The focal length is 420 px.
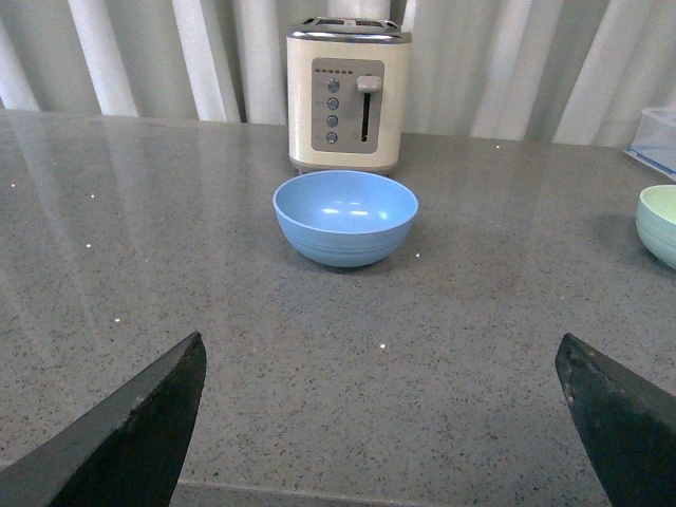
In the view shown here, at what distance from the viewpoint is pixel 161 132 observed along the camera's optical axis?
2.415 ft

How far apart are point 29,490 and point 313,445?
0.652 ft

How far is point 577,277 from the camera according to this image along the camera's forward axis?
1.326ft

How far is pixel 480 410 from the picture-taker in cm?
26.4

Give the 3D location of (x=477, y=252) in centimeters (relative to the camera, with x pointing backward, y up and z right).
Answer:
(-43.7, 0.7, 14.6)

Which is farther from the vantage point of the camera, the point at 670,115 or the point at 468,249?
the point at 670,115

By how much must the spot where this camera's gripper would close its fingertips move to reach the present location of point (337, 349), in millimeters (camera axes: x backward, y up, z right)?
(-207, -44, -9)

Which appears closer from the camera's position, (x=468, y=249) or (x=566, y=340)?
(x=566, y=340)

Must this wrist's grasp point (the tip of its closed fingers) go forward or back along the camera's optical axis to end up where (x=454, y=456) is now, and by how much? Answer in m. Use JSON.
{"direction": "forward", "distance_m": 0.134}

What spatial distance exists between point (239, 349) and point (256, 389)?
0.041 m

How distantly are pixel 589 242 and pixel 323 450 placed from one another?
38.9 cm

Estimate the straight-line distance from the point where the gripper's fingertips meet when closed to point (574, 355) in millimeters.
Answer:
45

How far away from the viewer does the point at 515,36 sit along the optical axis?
2.187 ft

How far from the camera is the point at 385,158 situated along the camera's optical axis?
559 mm

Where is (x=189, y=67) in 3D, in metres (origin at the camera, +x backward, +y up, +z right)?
(-0.745, 0.343, -0.264)

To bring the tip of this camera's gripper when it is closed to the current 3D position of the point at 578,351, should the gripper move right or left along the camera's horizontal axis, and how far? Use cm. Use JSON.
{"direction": "right", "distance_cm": 4.4}

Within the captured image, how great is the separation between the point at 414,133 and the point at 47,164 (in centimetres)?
60.1

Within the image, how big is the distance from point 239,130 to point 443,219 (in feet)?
1.457

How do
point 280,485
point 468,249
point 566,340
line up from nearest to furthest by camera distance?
point 566,340 → point 280,485 → point 468,249

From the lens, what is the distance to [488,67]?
710mm

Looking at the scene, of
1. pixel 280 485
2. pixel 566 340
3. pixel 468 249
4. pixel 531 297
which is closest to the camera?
pixel 566 340

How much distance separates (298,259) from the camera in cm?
41.4

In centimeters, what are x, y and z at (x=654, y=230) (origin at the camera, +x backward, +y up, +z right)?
(-41.4, 2.9, 31.4)

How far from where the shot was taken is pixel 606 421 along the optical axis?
0.273 ft

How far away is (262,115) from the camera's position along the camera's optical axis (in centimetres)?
78.3

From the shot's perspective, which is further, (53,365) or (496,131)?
(496,131)

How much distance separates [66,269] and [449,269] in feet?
1.174
